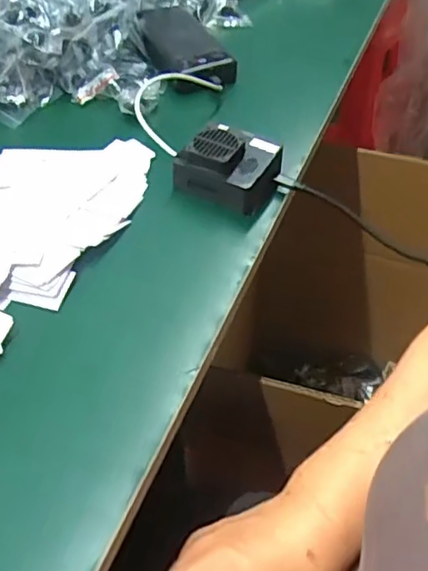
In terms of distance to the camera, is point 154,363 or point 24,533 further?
point 154,363

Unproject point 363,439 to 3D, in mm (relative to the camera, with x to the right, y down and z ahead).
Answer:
(96, 98, 378)

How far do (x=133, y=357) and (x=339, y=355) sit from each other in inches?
27.12

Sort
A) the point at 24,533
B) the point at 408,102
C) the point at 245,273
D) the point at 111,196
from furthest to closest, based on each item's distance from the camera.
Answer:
the point at 408,102 > the point at 111,196 > the point at 245,273 > the point at 24,533

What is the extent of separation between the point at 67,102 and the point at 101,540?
437 mm

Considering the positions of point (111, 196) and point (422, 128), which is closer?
point (111, 196)

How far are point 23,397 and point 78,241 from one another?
0.130m

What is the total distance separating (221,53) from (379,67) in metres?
1.065

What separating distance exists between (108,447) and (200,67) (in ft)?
1.362

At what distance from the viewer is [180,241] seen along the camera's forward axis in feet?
1.582

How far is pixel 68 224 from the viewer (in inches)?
18.67

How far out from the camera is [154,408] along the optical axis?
1.274 feet

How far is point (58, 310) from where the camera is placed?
1.412ft

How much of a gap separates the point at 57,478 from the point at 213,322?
141 millimetres

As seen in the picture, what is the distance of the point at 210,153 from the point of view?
47.9 centimetres

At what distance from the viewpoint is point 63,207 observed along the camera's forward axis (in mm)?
494

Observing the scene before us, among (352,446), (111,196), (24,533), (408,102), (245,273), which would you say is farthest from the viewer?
(408,102)

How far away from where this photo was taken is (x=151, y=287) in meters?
0.451

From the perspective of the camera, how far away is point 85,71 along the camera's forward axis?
0.616 m

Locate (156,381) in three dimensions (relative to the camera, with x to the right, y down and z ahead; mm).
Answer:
(-38, 64, 401)

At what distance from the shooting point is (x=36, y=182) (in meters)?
0.511

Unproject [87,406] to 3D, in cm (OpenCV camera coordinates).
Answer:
(-8.2, 7.7, 38.8)

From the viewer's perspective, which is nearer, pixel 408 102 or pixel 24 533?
pixel 24 533
